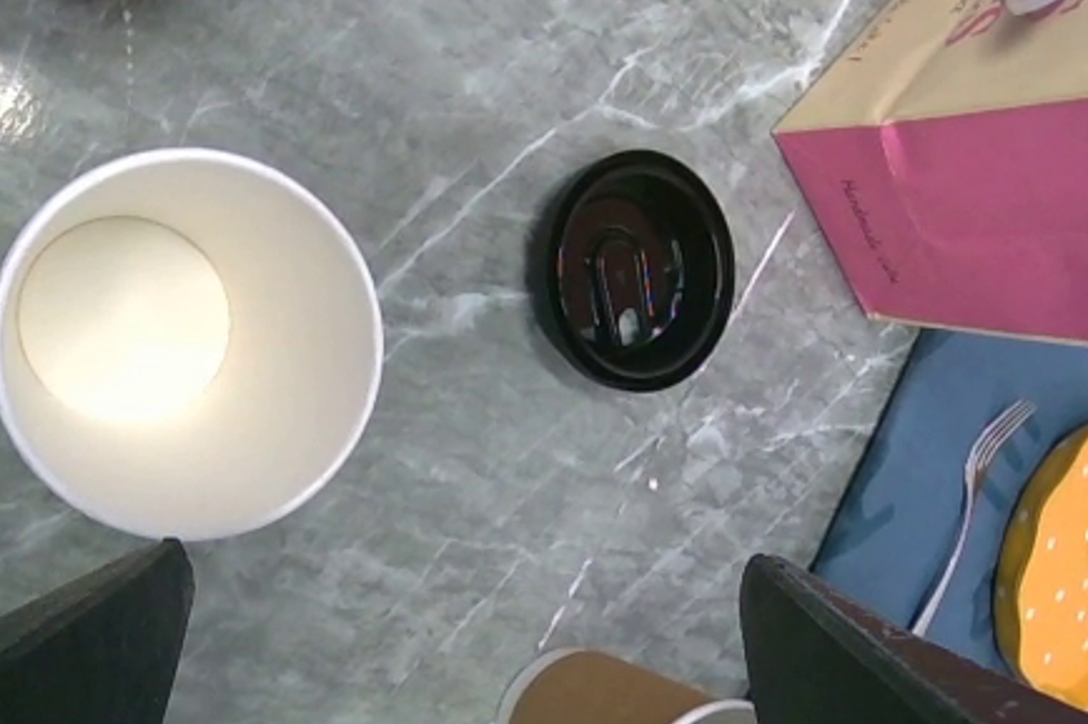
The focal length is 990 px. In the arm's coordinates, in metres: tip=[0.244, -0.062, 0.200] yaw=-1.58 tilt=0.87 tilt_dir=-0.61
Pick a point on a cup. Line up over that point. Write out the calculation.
Cup: at (184, 329)
Where the gripper would land: (145, 408)
Gap right in the image ≈ 0.013 m
Gap up in the image ≈ 0.024 m
Image right, in the arm's axes = (cos(yaw), sin(yaw)) = (cos(-1.58), sin(-1.58)) = (-0.009, -1.000)
Image up, in the arm's axes = (-sin(yaw), cos(yaw)) = (1.000, -0.009)
Move = gap right × image right + gap up × image up = 0.013 × (-0.009, -1.000) + 0.024 × (1.000, -0.009) = (0.024, -0.013) m
Target = tip + move = (0.244, -0.062) + (0.024, -0.013) = (0.268, -0.075) m
Length of the move = √(0.024² + (-0.013)²) = 0.027 m
Already lined up (within 0.02 m)? 0.027 ≥ 0.02, so no
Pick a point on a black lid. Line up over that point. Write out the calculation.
Black lid: at (640, 271)
Where the gripper would land: (145, 408)
Gap right in the image ≈ 0.190 m
Gap up in the image ≈ 0.042 m
Image right, in the arm's axes = (cos(yaw), sin(yaw)) = (cos(-1.58), sin(-1.58)) = (-0.009, -1.000)
Image up, in the arm's axes = (-sin(yaw), cos(yaw)) = (1.000, -0.009)
Move = gap right × image right + gap up × image up = 0.190 × (-0.009, -1.000) + 0.042 × (1.000, -0.009) = (0.040, -0.190) m
Target = tip + move = (0.244, -0.062) + (0.040, -0.190) = (0.284, -0.252) m
Length of the move = √(0.040² + (-0.190)²) = 0.194 m
Already lined up (within 0.02 m)? 0.194 ≥ 0.02, so no
